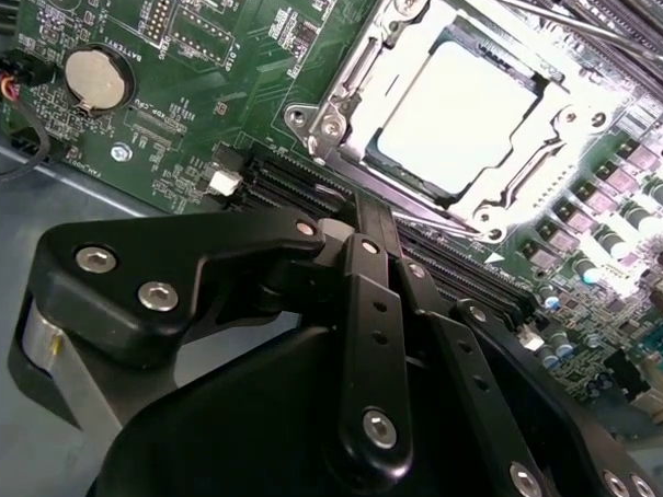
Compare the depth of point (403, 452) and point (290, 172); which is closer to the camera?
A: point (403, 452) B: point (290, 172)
A
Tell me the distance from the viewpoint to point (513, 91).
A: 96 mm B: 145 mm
B
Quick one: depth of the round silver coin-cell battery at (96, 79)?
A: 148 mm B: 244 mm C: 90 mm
A
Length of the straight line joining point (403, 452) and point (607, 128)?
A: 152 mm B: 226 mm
A
